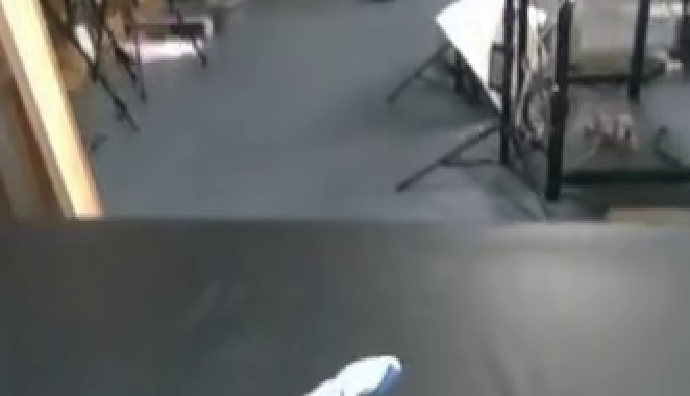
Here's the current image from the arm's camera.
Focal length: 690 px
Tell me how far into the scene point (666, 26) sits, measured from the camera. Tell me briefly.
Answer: Close to 349 cm.
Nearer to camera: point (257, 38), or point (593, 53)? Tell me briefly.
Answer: Point (593, 53), I think.
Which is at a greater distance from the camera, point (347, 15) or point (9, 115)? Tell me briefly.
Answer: Point (347, 15) is further away.
